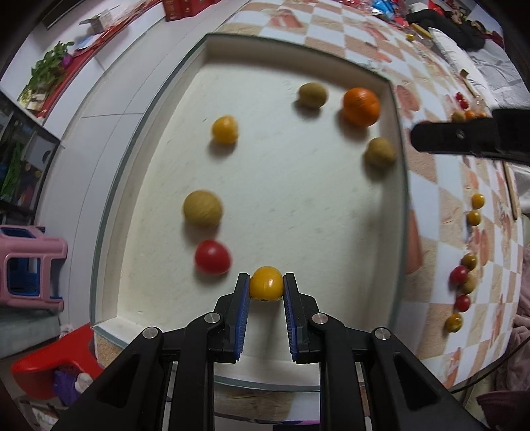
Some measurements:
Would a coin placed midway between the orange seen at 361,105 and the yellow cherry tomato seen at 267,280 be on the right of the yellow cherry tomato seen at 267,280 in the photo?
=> yes
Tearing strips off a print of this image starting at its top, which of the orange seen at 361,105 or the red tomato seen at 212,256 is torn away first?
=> the orange
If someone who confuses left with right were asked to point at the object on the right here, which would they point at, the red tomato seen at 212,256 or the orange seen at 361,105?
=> the red tomato
